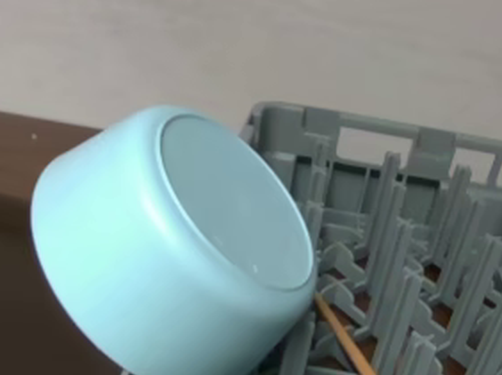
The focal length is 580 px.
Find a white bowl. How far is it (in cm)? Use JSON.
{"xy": [166, 223], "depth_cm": 18.2}
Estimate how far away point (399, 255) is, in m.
0.343
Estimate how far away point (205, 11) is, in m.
0.550
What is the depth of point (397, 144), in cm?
54.7
